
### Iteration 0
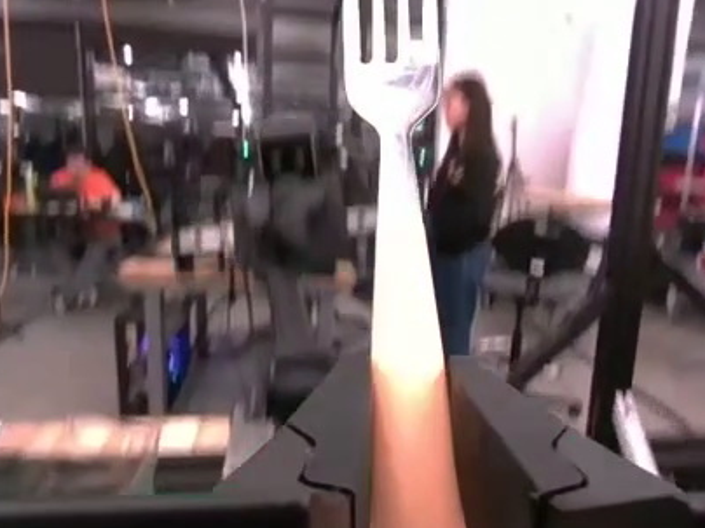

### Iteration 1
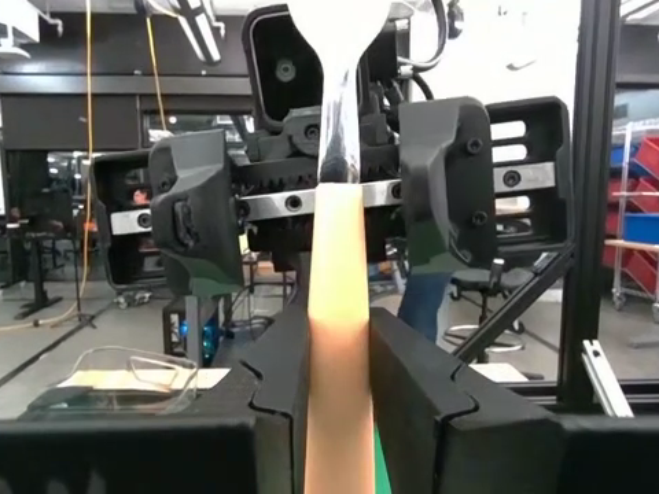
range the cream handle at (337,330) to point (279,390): 0.03 meters
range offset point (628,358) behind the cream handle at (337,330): 2.87 meters
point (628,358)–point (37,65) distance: 5.08 meters
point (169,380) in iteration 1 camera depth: 0.63 meters
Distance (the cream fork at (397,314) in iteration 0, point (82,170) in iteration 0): 3.93 meters
